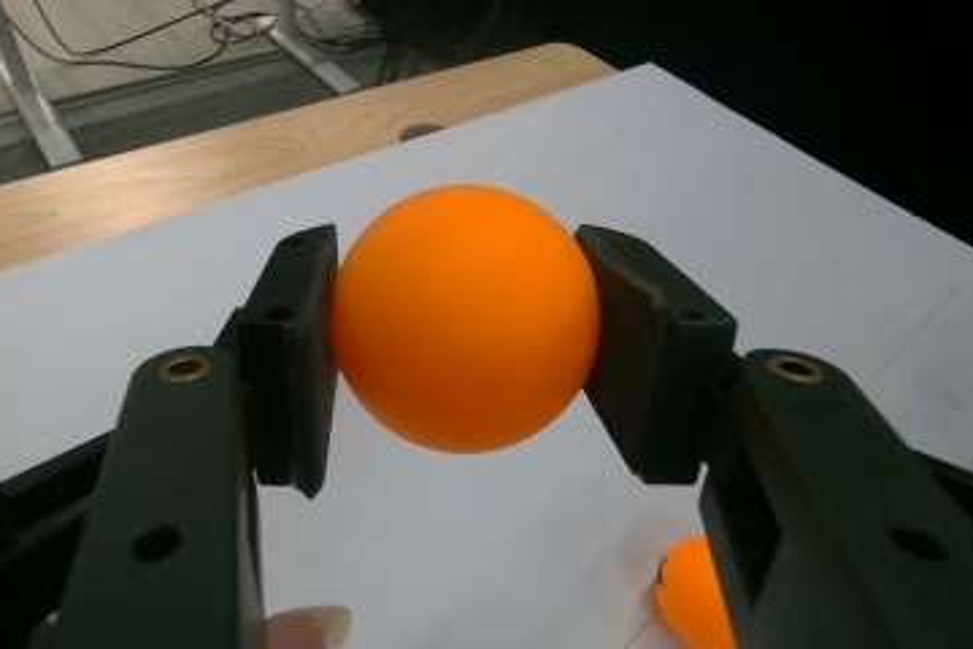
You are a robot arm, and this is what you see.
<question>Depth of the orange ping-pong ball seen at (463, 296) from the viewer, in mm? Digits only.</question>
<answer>90</answer>
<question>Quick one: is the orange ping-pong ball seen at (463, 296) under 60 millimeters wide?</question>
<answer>Yep</answer>
